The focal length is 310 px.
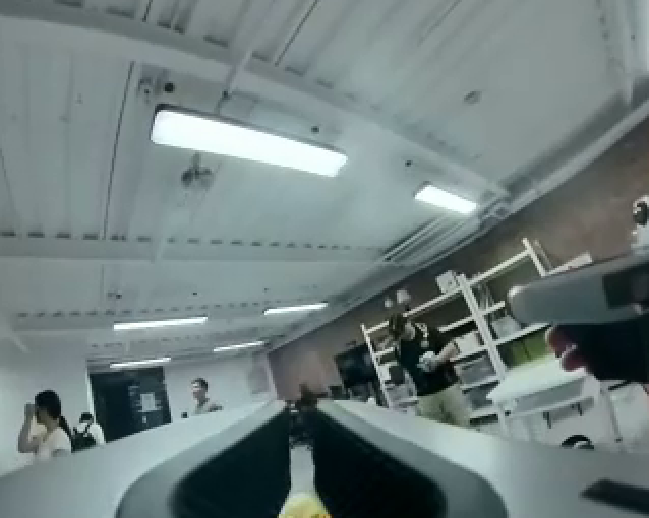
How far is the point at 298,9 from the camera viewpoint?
1300 mm

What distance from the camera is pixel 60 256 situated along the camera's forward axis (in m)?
2.06

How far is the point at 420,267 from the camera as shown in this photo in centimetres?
529.7

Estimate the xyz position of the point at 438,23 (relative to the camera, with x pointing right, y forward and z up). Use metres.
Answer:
(0.748, 1.601, 1.470)

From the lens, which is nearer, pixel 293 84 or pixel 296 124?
pixel 293 84

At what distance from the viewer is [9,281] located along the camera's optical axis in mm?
2274

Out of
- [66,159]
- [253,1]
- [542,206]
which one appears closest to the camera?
[253,1]

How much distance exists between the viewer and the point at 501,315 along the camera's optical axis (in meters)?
3.96

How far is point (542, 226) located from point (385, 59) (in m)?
3.46

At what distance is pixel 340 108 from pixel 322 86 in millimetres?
224

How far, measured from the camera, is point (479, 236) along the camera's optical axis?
4.58m

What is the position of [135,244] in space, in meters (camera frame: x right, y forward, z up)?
(-1.774, 2.558, 0.130)

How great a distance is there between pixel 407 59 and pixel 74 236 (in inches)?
118.84

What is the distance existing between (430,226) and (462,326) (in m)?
1.60

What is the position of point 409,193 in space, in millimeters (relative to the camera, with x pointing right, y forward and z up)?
(994, 3472, 748)

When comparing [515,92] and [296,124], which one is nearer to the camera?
[296,124]

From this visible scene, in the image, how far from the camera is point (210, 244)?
10.101 ft

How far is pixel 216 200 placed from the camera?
2.48 metres

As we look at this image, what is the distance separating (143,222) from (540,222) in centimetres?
483.9

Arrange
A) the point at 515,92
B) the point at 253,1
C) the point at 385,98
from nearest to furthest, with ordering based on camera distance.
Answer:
the point at 253,1 → the point at 385,98 → the point at 515,92

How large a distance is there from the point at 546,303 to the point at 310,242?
3711 millimetres

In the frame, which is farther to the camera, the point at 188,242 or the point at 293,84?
the point at 188,242

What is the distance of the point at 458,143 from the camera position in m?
2.85
